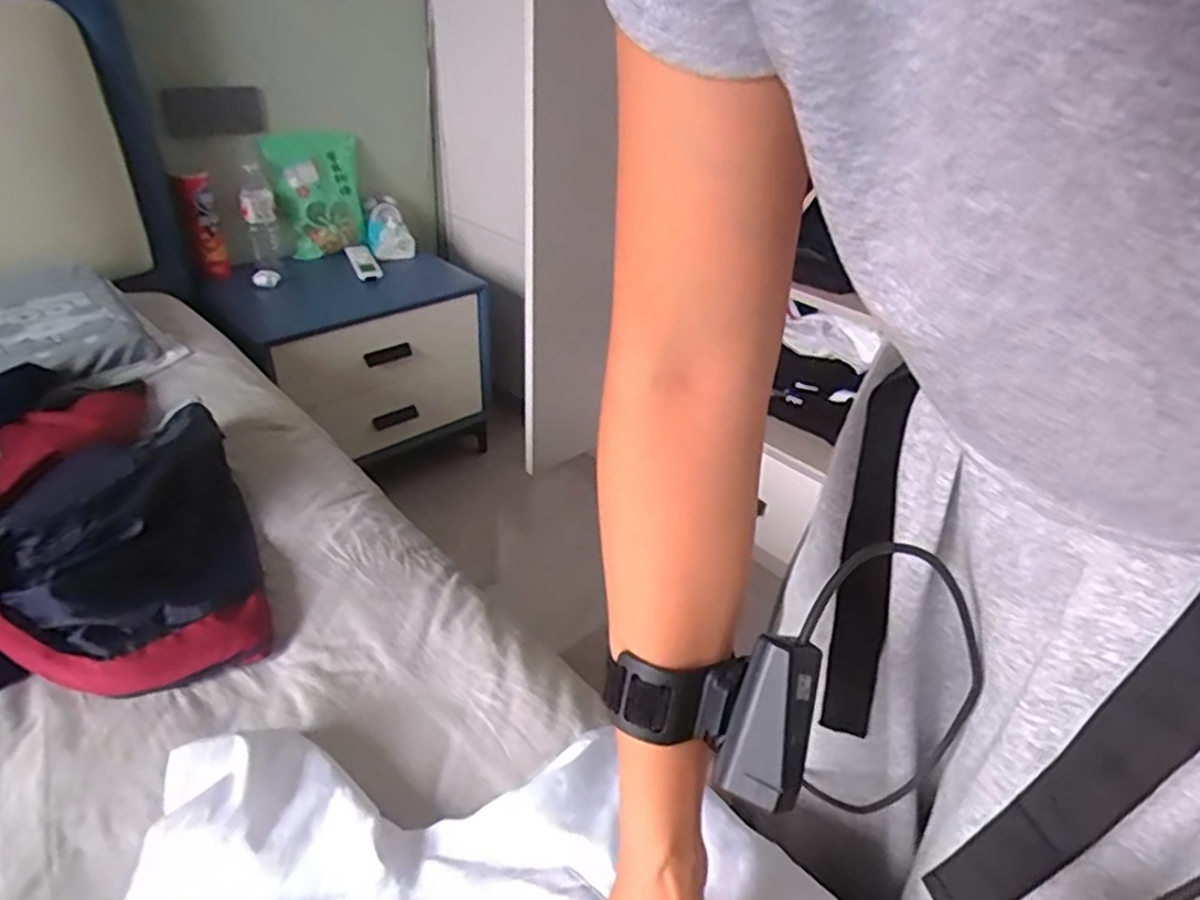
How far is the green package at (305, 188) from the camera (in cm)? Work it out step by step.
Edge pixels: (312, 131), (312, 259)
True span: about 27.9 cm
Apparent span = 259 - 131 = 128 px
Focal length: about 720 px
Depth = focal length * true span / apparent span = 720 * 27.9 / 128 = 156.9 cm
